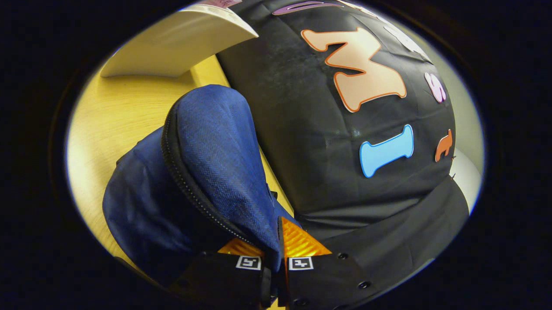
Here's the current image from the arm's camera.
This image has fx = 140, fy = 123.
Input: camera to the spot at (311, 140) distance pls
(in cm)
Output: 45.7 centimetres
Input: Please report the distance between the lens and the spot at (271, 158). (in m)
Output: 0.514 metres
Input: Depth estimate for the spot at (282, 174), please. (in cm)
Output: 53.0 centimetres
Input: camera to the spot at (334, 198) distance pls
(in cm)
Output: 52.4 centimetres
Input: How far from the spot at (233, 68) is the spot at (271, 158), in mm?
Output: 423 millimetres
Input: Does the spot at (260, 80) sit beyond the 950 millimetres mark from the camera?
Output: no
